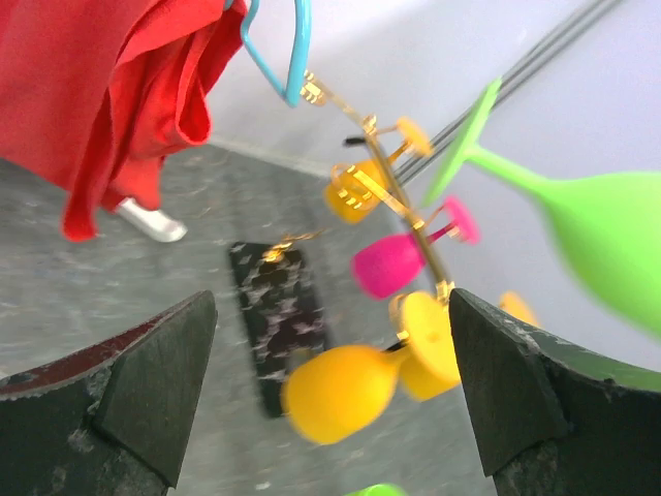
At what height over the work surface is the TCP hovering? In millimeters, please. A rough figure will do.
380mm

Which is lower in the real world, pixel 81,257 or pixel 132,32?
pixel 81,257

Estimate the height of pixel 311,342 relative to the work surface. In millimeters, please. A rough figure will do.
18mm

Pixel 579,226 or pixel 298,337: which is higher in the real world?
pixel 579,226

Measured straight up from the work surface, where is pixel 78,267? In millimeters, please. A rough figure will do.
0mm

